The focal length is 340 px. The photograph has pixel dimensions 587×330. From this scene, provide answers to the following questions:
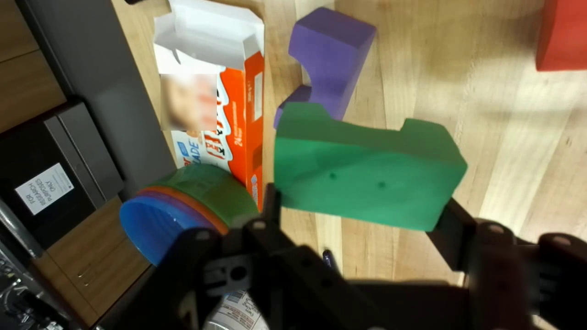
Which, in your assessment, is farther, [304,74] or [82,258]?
[82,258]

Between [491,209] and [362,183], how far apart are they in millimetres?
148

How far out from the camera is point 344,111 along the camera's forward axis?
0.714ft

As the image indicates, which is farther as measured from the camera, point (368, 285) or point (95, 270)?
point (95, 270)

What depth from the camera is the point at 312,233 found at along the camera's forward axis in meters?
0.342

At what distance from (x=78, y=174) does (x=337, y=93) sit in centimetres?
259.9

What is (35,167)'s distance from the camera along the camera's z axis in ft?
6.645

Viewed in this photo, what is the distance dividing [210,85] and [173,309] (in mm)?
193

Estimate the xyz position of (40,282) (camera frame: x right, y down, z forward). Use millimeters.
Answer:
(-1714, 792, 2274)

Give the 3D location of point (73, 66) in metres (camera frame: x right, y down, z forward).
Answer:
(-1.380, -0.617, 2.108)

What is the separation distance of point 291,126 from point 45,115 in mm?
2470

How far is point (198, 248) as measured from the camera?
10.4 cm

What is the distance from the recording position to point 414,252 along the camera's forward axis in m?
0.293

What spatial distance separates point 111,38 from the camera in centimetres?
179.9

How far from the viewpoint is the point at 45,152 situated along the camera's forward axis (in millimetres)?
2069

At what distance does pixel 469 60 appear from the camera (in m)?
0.187

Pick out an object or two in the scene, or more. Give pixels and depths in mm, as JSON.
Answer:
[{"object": "purple block", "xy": [336, 62], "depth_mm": 179}]

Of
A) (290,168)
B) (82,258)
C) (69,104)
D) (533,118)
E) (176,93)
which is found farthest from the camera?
(82,258)
